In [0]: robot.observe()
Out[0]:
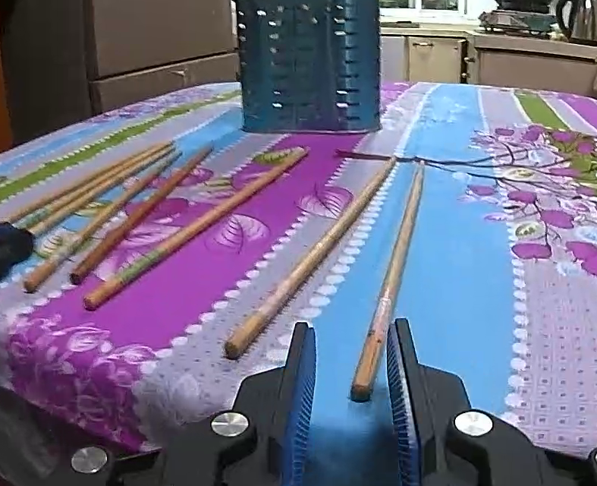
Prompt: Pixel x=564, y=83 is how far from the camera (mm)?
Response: ~1381 mm

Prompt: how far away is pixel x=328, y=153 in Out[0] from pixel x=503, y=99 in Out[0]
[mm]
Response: ~393 mm

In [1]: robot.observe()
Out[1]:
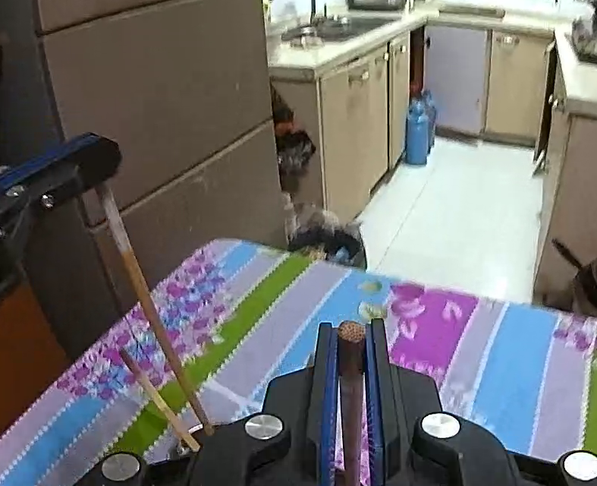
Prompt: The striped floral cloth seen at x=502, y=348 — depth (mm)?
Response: ~531 mm

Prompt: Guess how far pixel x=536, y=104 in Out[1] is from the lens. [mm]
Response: ~2408 mm

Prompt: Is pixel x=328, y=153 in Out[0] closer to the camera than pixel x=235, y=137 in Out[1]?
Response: Yes

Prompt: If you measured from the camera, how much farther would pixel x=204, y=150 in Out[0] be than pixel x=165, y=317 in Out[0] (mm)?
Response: ~229 mm

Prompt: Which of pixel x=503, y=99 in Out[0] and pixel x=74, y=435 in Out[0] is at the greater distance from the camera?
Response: Pixel x=503, y=99 in Out[0]

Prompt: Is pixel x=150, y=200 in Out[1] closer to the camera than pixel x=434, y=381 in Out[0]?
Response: No

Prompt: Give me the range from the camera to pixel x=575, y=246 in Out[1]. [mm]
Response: ~1345 mm

